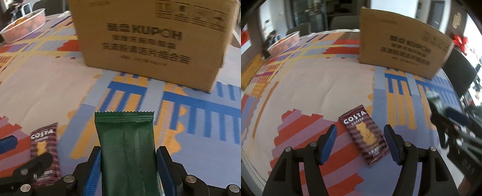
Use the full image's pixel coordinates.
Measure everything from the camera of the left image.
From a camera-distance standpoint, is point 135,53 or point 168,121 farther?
point 135,53

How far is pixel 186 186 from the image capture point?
0.214 feet

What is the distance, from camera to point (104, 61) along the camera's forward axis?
0.862 ft

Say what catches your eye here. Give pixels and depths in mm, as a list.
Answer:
- tablecloth (33,89): 273 mm
- pink basket (25,25): 518 mm
- green snack packet (130,160): 108 mm
- cardboard box (152,30): 178 mm

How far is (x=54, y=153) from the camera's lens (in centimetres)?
16.9

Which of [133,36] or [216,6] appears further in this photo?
[133,36]

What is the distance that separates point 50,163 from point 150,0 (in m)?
0.211

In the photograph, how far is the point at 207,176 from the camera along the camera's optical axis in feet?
0.436

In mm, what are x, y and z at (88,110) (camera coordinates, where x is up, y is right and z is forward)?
(-18, -46, 218)

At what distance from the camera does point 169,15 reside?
5.99 inches

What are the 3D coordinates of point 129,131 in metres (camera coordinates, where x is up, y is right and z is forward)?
(-0.027, 0.007, 0.120)

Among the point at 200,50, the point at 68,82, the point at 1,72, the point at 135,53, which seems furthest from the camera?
the point at 1,72

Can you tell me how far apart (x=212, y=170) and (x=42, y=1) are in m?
1.190

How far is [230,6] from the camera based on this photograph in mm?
107

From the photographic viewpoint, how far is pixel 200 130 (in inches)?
6.83

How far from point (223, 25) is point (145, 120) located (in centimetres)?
13.8

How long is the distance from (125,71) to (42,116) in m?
0.157

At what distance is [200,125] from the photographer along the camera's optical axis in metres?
0.178
